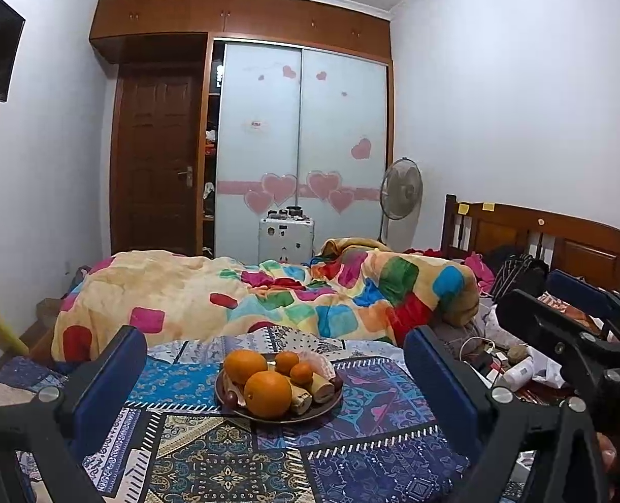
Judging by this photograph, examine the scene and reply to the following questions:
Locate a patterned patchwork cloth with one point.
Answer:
(225, 470)

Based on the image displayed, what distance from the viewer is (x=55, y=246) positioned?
1.573 metres

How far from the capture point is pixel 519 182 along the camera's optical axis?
131.1 cm

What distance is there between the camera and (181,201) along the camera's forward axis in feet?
8.749

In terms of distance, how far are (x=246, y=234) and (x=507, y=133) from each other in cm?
189.5

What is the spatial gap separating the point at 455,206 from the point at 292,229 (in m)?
1.058

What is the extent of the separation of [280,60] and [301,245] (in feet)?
4.827

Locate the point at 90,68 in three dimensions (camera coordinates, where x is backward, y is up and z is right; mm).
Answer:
(-1741, 1503, -1755)

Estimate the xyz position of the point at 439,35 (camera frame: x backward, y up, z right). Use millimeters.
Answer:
(-1685, 1501, 974)

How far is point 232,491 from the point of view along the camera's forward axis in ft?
0.836

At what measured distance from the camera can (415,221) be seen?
2.251m

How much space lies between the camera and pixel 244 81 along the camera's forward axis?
208.7 centimetres

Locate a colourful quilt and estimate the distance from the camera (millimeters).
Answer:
[275, 298], 974 millimeters

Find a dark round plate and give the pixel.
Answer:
[329,407]

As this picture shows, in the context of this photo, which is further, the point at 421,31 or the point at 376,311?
the point at 421,31

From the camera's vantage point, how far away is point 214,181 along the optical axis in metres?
2.204

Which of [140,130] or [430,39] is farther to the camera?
[140,130]

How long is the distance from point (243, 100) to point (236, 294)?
1743 millimetres

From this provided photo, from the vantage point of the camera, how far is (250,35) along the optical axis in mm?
1960

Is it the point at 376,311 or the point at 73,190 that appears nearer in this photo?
the point at 376,311
